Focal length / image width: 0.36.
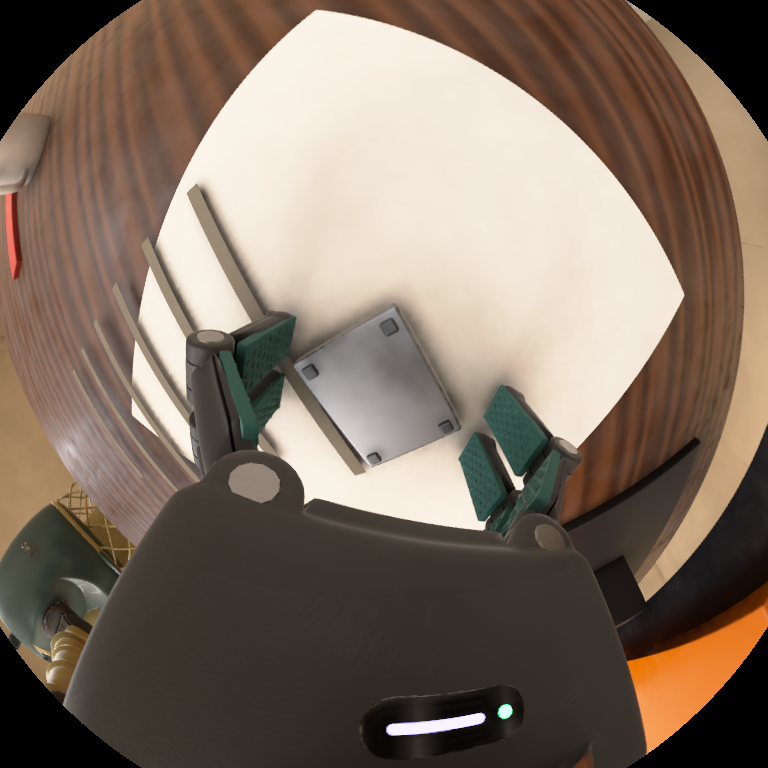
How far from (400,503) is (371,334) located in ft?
0.394

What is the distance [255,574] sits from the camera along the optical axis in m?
0.023

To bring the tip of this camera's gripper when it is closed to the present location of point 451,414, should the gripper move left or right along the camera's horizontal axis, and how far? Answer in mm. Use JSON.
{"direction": "right", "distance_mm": 33}

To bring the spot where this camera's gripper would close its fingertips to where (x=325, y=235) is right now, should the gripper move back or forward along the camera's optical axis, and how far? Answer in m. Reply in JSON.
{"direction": "back", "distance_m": 0.021}

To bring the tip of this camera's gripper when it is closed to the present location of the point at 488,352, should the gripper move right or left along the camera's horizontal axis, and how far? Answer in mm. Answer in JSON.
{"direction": "right", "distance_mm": 50}

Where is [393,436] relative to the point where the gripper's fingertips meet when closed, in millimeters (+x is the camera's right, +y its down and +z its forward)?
(4, 20, 13)

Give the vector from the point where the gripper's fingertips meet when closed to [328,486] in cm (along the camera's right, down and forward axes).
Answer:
(-3.9, 6.1, 4.3)

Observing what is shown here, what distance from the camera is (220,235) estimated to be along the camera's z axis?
103 mm

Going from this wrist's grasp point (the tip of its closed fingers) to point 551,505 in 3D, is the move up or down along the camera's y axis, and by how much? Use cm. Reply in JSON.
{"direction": "down", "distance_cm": 2.4}

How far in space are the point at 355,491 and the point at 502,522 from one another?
110 mm

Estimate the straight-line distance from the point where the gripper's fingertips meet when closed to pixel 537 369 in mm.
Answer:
83

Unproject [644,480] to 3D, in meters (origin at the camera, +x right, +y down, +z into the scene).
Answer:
(0.259, 0.096, 0.172)

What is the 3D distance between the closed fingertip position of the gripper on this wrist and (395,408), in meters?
0.009

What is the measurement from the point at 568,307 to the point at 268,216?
0.508 feet

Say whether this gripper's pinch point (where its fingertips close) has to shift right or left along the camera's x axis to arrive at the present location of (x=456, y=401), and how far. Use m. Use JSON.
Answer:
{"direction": "right", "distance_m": 0.037}

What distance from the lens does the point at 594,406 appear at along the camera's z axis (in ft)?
0.458

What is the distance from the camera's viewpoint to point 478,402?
0.462ft

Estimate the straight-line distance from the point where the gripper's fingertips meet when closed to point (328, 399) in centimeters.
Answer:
3.0

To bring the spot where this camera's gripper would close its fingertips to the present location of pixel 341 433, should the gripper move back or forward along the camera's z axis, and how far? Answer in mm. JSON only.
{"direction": "forward", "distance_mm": 24}

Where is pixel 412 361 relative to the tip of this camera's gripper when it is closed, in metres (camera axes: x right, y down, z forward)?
(0.012, -0.018, -0.005)
